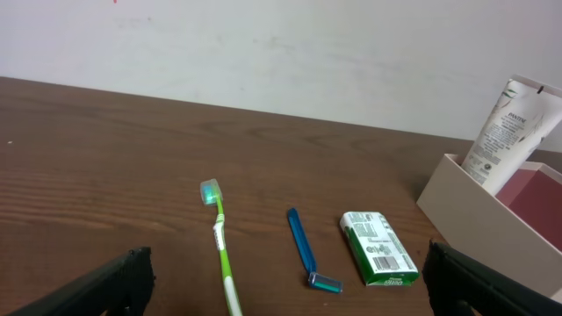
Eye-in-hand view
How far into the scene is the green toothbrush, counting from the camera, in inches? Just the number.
12
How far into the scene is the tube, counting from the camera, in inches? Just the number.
12
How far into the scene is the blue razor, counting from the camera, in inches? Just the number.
12
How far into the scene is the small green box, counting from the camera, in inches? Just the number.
12
